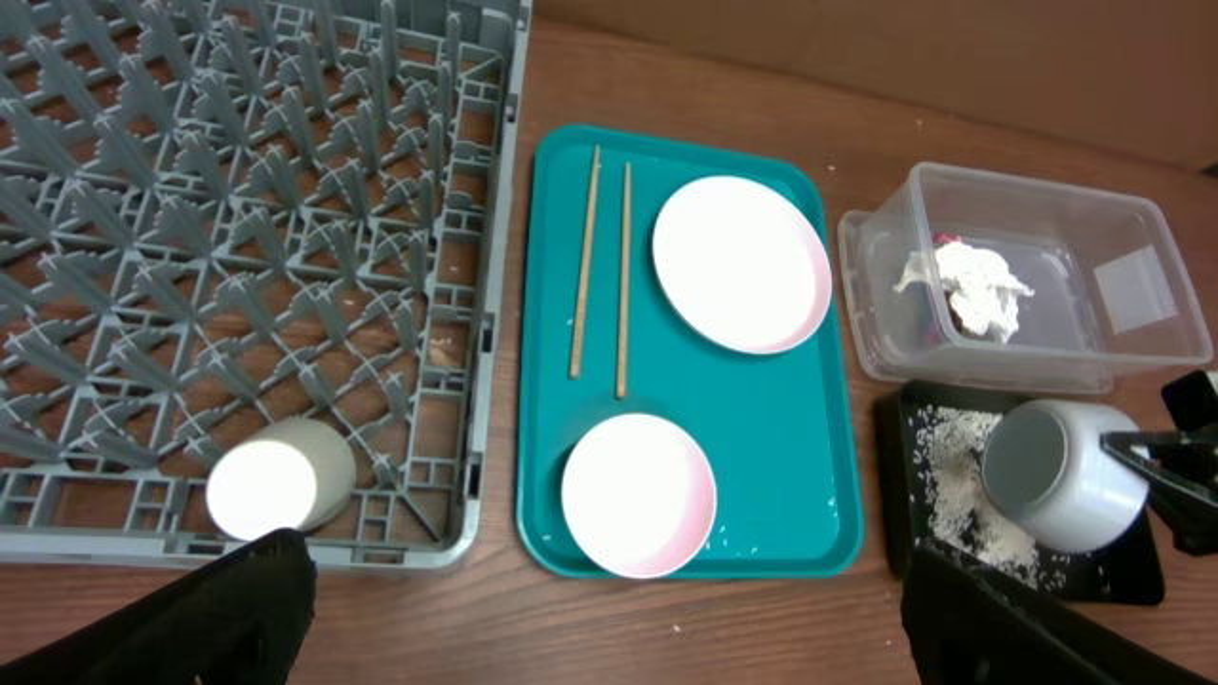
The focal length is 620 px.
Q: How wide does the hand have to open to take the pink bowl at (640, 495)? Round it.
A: about 12 cm
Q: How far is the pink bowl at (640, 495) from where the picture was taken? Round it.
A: about 48 cm
